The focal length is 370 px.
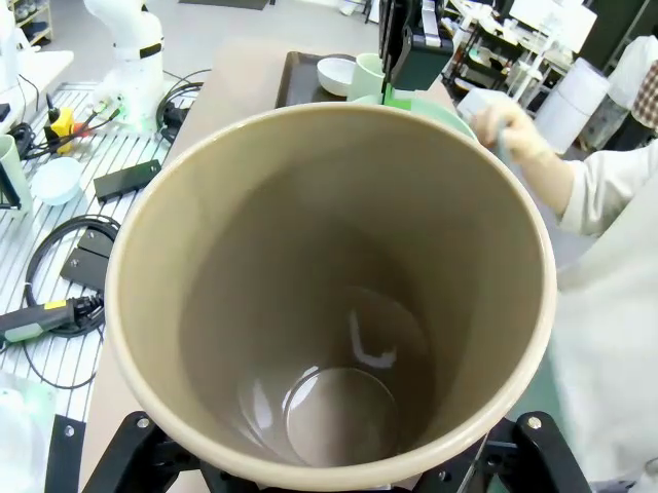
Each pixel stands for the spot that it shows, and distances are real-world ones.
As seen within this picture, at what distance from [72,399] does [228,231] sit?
0.513 m

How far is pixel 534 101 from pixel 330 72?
10.192 ft

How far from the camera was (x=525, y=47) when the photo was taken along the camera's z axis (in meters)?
2.388

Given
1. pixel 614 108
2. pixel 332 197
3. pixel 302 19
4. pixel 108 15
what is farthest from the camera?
pixel 302 19

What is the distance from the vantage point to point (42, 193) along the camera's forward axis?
55.4 cm

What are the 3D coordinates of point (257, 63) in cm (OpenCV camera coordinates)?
(-17.4, -44.0, 76.4)

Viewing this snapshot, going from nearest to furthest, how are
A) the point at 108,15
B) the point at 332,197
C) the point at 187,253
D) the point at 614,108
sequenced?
1. the point at 187,253
2. the point at 332,197
3. the point at 108,15
4. the point at 614,108

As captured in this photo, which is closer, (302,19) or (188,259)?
(188,259)

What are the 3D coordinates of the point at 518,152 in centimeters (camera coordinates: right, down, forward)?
(21.4, -11.9, 38.5)

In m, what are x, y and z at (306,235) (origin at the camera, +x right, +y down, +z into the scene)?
(-0.010, -0.008, 0.145)

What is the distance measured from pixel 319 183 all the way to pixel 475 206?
0.183 ft

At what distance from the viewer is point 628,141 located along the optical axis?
2.482 m

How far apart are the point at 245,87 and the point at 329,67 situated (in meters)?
0.184

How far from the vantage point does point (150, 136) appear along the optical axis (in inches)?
29.93

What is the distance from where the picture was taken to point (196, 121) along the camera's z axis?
60.8 centimetres

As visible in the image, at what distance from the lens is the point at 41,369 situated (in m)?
0.437

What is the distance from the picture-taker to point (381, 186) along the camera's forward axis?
0.427 ft

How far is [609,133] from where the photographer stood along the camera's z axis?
8.686 feet

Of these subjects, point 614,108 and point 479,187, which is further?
point 614,108

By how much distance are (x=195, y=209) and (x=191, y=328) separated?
1.56 inches

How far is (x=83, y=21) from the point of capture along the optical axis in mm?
2434

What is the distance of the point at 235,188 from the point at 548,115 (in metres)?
3.202

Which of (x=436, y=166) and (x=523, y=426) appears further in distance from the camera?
(x=436, y=166)
